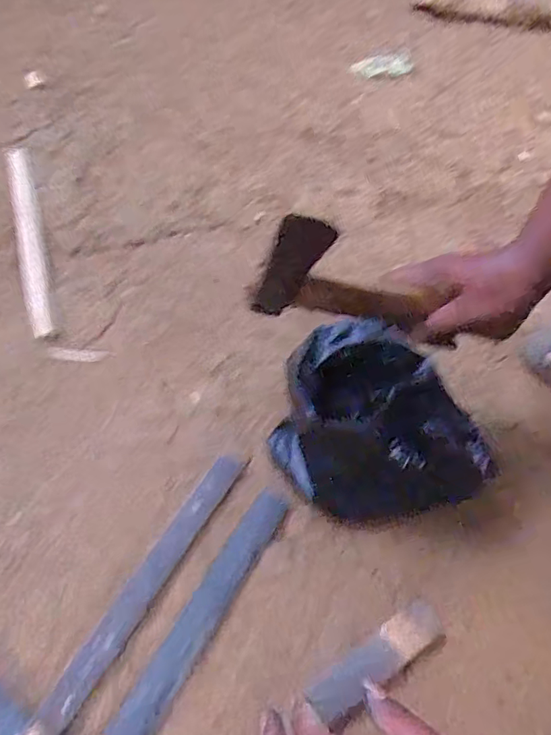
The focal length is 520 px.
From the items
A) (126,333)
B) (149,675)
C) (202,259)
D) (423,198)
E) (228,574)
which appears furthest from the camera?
(423,198)

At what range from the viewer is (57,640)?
42.6 centimetres

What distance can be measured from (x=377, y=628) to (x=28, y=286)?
0.557 meters

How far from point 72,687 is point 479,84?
126.9 centimetres

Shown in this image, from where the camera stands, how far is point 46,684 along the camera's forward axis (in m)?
0.403

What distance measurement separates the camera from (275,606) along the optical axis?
1.506 feet

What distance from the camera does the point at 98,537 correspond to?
0.484 metres

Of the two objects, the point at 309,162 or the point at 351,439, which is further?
the point at 309,162

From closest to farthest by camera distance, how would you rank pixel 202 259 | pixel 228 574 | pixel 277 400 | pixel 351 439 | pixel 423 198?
pixel 228 574, pixel 351 439, pixel 277 400, pixel 202 259, pixel 423 198

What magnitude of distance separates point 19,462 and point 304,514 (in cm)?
28.9

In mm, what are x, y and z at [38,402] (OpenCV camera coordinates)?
(-261, 39, 576)

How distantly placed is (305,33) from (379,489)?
3.719ft

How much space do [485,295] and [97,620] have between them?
421 mm

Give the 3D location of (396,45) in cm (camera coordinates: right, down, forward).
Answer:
(28.6, -76.2, 124.3)

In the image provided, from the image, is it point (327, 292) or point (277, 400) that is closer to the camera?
point (327, 292)

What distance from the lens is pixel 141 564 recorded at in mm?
460

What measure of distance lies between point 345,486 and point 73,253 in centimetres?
48.3

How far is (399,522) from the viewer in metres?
0.503

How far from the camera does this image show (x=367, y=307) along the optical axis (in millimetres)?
435

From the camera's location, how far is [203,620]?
440 millimetres

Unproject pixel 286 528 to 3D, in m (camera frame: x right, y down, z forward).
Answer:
(0.010, 0.152, 0.493)

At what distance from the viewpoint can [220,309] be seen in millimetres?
664

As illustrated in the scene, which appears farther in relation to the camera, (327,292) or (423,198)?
(423,198)
